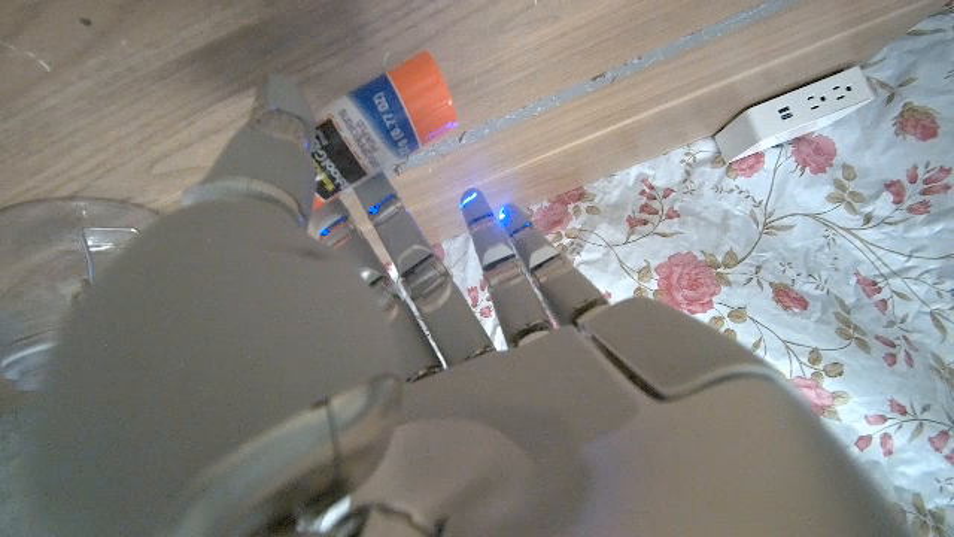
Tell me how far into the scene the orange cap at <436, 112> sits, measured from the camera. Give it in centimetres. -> Maybe 12.1 centimetres.
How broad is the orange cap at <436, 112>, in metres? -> That'd be about 0.016 metres.
